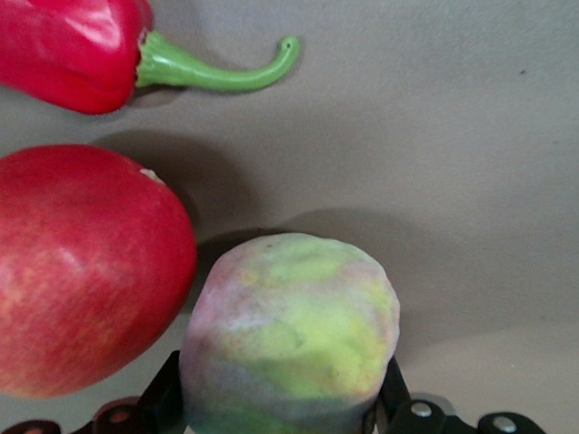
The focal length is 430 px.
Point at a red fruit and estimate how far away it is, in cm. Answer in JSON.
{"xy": [75, 250], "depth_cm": 10.8}
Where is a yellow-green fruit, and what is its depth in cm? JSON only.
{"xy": [289, 346], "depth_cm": 11.2}
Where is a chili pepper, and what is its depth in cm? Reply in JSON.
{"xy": [55, 33], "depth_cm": 11.7}
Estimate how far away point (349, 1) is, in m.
0.139
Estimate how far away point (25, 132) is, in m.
0.160
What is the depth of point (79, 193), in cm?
11.4
